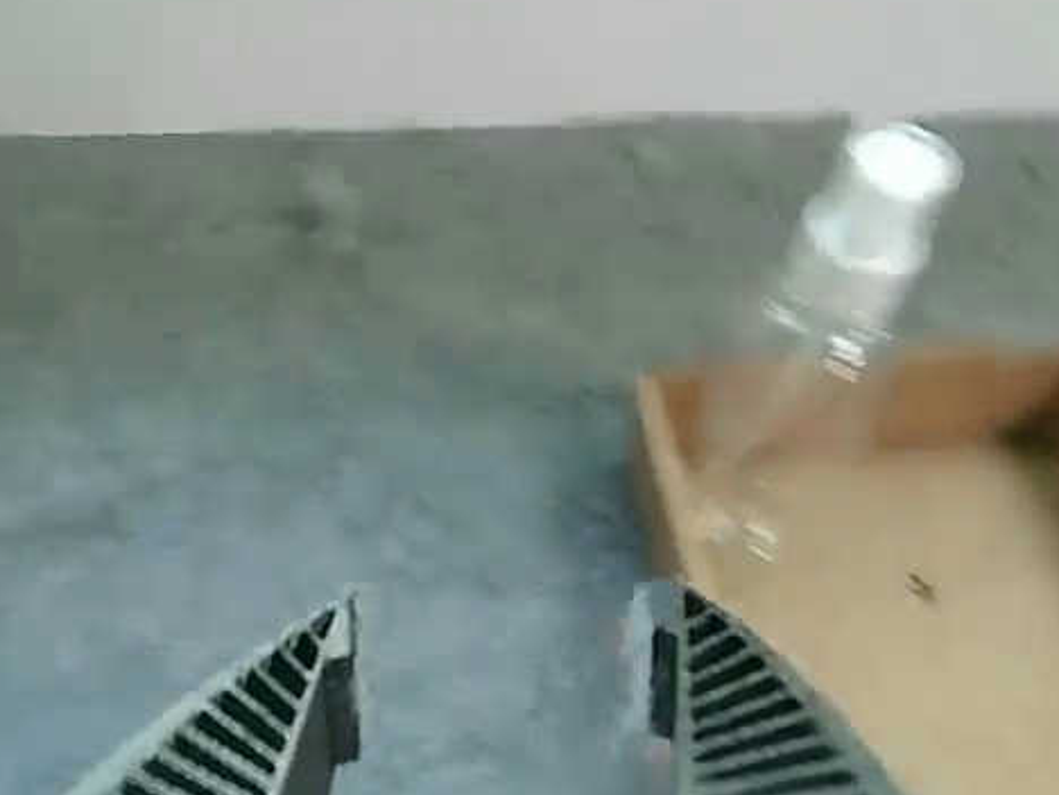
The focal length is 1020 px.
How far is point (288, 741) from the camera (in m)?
0.104
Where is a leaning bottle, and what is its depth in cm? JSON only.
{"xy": [836, 270], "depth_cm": 22.8}
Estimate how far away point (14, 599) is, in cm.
30.9
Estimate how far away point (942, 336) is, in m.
0.374
